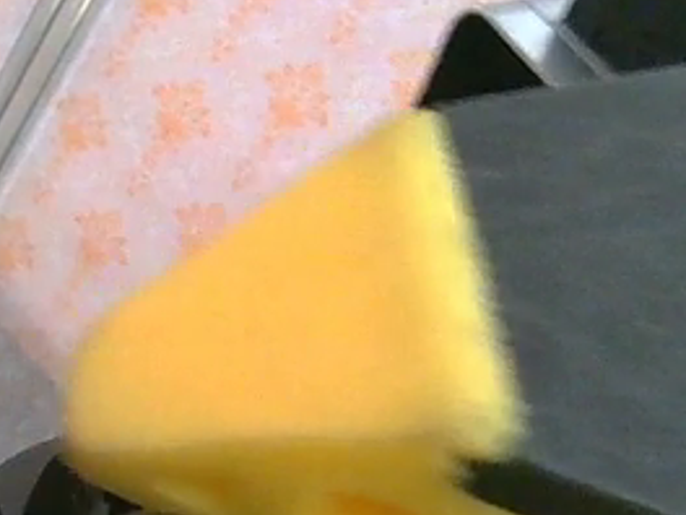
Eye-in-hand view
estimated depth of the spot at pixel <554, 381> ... 2.8 inches
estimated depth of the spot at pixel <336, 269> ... 3.2 inches
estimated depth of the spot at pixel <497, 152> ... 3.4 inches
